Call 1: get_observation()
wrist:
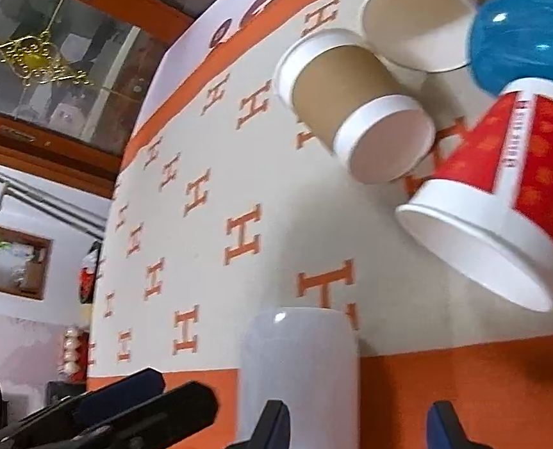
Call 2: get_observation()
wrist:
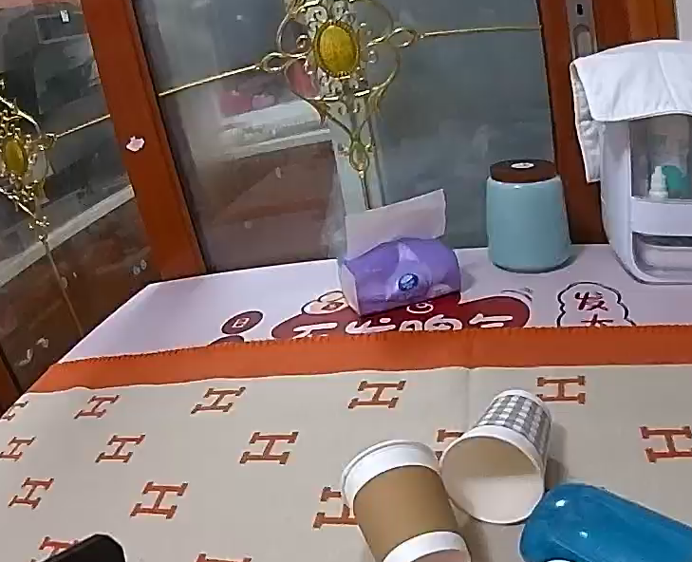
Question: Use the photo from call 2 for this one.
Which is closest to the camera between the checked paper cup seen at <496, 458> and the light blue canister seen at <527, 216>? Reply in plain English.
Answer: It's the checked paper cup.

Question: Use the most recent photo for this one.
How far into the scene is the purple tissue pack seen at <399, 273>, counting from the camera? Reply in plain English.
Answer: Close to 0.705 m.

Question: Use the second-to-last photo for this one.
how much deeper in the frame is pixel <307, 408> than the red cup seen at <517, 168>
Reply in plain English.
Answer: Just about 0.054 m.

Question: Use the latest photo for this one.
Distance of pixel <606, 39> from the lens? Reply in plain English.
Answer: About 0.719 m from the camera.

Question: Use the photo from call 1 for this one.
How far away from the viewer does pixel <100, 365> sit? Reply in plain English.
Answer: The depth is 0.538 m.

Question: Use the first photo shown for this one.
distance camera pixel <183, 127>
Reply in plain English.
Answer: Approximately 0.531 m.

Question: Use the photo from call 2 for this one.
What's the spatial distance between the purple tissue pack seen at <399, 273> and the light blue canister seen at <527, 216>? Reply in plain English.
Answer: 0.183 m or so.

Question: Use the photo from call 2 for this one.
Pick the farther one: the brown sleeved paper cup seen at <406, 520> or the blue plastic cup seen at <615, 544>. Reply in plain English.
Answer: The more distant is the brown sleeved paper cup.

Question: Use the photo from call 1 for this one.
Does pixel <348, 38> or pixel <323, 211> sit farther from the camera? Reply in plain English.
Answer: Pixel <323, 211> is more distant.

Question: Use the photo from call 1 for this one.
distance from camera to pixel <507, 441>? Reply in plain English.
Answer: Around 0.126 m.

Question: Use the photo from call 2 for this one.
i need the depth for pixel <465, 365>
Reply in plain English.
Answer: Its depth is about 0.567 m.

